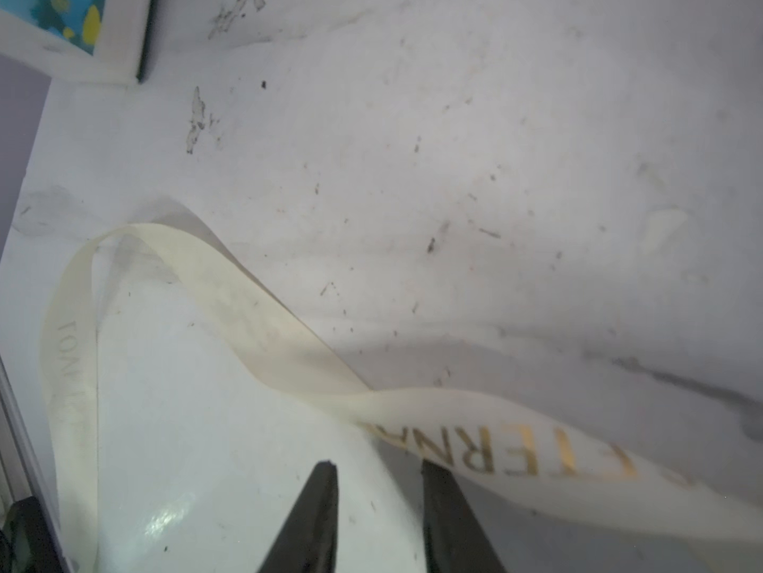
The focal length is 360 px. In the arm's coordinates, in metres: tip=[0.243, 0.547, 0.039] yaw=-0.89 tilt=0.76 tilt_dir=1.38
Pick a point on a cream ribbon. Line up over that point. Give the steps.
Cream ribbon: at (600, 497)
Spot straight below the gripper: (398, 458)
Gap right in the image ≈ 0.052 m
Gap up in the image ≈ 0.002 m
Image right, in the arm's axes = (cos(yaw), sin(yaw)) = (cos(-0.89), sin(-0.89)) = (0.629, -0.777)
Image up, in the arm's axes = (-sin(yaw), cos(yaw)) = (0.777, 0.629)
Move = gap right × image right + gap up × image up = 0.052 × (0.629, -0.777) + 0.002 × (0.777, 0.629) = (0.034, -0.039) m
Target = tip + move = (0.243, 0.547) + (0.034, -0.039) = (0.277, 0.508) m
Length of the move = √(0.034² + (-0.039)²) = 0.052 m
Lined up to begin with (within 0.02 m)? 0.052 ≥ 0.02, so no
